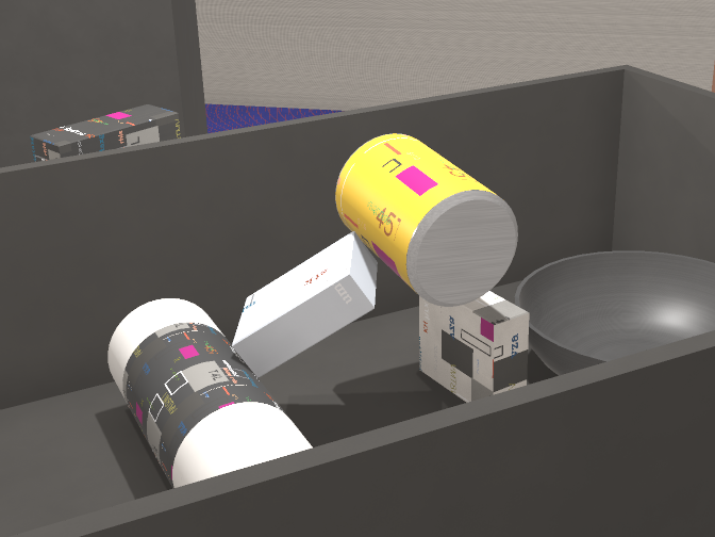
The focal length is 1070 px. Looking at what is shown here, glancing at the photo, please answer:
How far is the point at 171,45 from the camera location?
207.8 centimetres

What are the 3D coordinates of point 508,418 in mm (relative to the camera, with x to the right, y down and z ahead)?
(58, 57, 410)

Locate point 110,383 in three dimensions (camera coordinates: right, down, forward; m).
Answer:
(-0.177, 0.082, 0.768)

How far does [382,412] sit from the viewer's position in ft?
2.362

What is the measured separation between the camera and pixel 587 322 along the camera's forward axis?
0.800 m

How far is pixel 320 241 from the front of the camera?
0.802 m

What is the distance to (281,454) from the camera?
55.7cm

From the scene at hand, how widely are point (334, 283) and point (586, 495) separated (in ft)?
0.747

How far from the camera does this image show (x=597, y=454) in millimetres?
439

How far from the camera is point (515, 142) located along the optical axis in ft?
2.777

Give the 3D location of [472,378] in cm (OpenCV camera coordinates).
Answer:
(7.7, 7.3, 71.3)

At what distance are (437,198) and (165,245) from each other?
0.230 m

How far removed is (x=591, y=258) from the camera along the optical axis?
809 millimetres

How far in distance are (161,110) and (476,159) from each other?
243mm

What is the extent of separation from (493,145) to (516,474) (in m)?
0.453

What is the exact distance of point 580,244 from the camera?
91.5 cm

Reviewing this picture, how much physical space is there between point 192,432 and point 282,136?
254 mm
